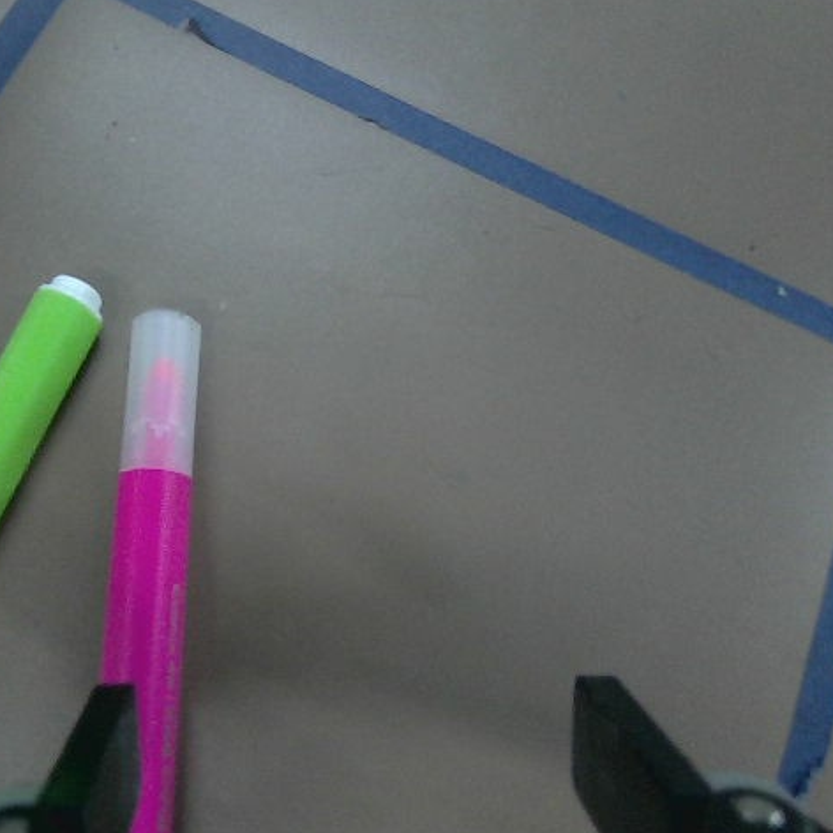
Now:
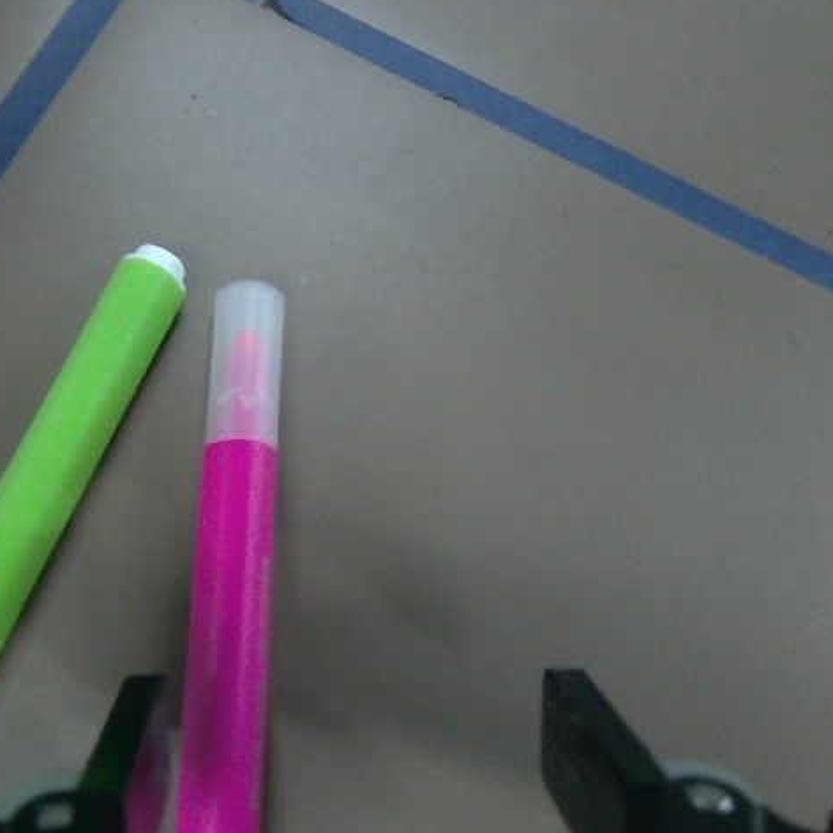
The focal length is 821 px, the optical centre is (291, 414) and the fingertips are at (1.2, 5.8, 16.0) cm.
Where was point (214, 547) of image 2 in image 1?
[127, 575]
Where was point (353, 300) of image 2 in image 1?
[273, 325]
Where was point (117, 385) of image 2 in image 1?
[32, 415]
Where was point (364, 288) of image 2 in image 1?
[284, 312]
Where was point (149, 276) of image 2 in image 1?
[63, 307]
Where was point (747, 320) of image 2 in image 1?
[669, 335]
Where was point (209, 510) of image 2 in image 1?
[122, 538]
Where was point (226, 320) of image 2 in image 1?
[141, 349]
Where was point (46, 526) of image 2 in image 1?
out of view
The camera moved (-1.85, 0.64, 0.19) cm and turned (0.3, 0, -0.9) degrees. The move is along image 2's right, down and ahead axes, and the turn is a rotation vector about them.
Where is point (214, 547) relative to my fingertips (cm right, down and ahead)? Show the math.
Same point in image 1: (127, 575)
Lens distortion: small
Corrected for the turn = (127, 575) rotated by (-0.3, 0, 0.9) degrees = (124, 577)
Disparity in x = 124 - 214 = -90 px
Pixels from centre = 124 - 291 = -167 px
Depth = (focal length · move right - pixels from centre · move ahead) / disparity = (821 · (-1.85) - (-167) · 0.19) / (-90) = (-1518.85 - (-31.73)) / (-90) = -1487.12 / (-90) = 16.5 cm
Right of the camera = (x - centre x) · depth / focal length = (214 - 291) · 16.5 / 821 = -1.5 cm
Down from the camera = (y - centre y) · depth / focal length = (547 - 414) · 16.5 / 821 = 2.7 cm
From the fingertips = (right, down, depth) - fingertips = (-1.5, 2.7, 16.5) - (1.2, 5.8, 16.0) = (-2.7, -3.1, 0.5) cm
Is that point where the fingertips would close? no
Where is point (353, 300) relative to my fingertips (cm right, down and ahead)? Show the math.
Same point in image 1: (273, 325)
Lens distortion: small
Corrected for the turn = (273, 325) rotated by (-0.3, 0, 0.9) degrees = (274, 329)
Disparity in x = 274 - 353 = -79 px
Pixels from centre = 274 - 291 = -17 px
Depth = (focal length · move right - pixels from centre · move ahead) / disparity = (821 · (-1.85) - (-17) · 0.19) / (-79) = (-1518.85 - (-3.23)) / (-79) = -1515.62 / (-79) = 19.2 cm
Right of the camera = (x - centre x) · depth / focal length = (353 - 291) · 19.2 / 821 = 1.4 cm
Down from the camera = (y - centre y) · depth / focal length = (300 - 414) · 19.2 / 821 = -2.7 cm
From the fingertips = (right, down, depth) - fingertips = (1.4, -2.7, 19.2) - (1.2, 5.8, 16.0) = (0.2, -8.5, 3.2) cm
Is that point where the fingertips would close? no
